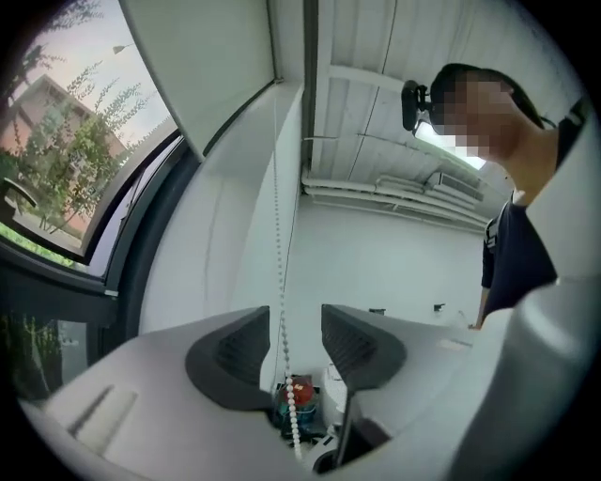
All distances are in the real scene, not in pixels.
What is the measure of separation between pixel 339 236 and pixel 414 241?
130.2 cm

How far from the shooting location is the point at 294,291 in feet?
5.464

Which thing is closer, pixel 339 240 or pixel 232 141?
pixel 232 141

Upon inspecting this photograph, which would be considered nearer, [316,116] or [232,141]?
[232,141]

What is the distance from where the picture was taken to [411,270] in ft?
5.701

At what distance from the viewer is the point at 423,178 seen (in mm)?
1694

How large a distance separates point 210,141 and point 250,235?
1.299ft

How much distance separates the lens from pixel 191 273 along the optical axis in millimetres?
233

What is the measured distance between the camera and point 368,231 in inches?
78.04

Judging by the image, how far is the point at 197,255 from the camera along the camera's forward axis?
247mm

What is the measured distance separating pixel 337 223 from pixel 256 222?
1871mm

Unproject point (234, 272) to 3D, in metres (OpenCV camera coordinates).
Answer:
(-0.109, 0.062, 0.233)

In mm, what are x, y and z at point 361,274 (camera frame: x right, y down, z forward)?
(844, 491, 1740)

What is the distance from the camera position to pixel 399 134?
125.1 centimetres

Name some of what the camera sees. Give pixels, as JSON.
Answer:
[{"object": "pale covering", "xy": [207, 67]}, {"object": "chain", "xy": [281, 279]}]

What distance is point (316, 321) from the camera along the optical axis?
1523 mm

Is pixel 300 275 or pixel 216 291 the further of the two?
pixel 300 275

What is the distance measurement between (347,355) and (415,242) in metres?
2.623
